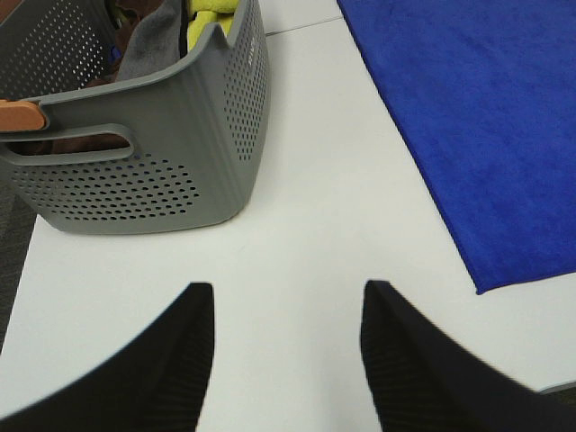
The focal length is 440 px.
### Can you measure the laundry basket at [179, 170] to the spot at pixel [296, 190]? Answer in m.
0.141

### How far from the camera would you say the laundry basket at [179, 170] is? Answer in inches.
15.6

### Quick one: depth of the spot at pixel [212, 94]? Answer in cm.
37.0

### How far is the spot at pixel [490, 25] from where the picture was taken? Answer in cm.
61.6

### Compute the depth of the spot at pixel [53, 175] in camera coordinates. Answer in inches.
16.1

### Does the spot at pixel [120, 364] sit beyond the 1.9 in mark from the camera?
yes

